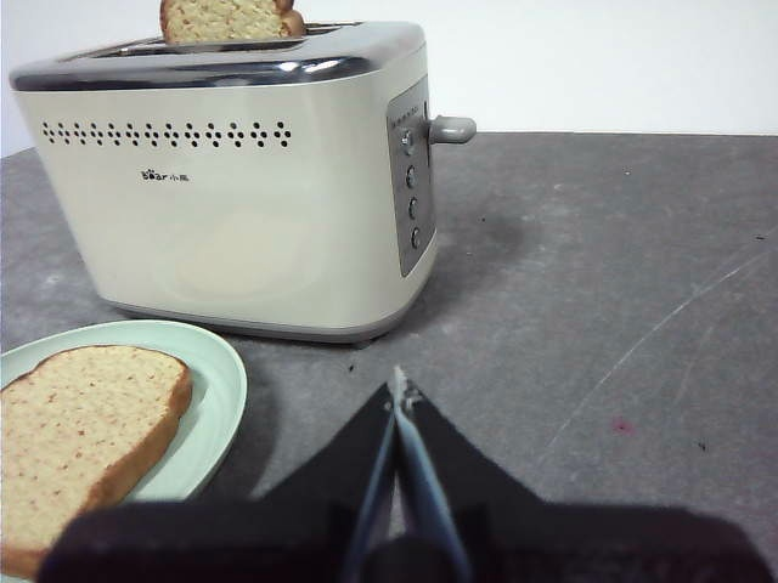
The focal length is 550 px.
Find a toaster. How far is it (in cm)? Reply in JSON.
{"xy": [243, 205], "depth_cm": 30.8}
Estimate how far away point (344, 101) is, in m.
0.27
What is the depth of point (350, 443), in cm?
9.7
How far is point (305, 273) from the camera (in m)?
0.32
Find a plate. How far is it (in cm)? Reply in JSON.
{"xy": [218, 389], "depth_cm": 32.3}
